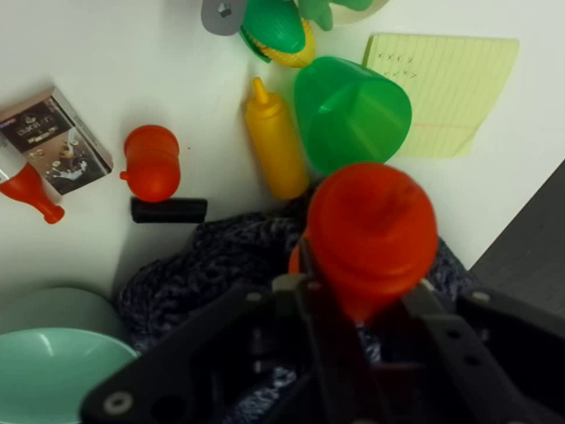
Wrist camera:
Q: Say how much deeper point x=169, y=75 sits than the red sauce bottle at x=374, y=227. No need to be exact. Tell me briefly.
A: About 202 mm.
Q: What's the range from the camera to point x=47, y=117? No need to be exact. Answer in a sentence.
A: I'd estimate 297 mm.
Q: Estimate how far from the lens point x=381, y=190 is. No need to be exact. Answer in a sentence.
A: Point x=381, y=190 sits about 129 mm away.
